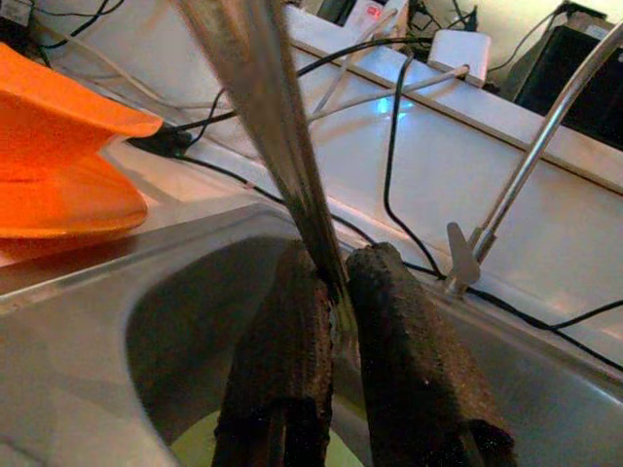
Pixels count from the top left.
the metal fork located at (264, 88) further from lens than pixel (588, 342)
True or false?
false
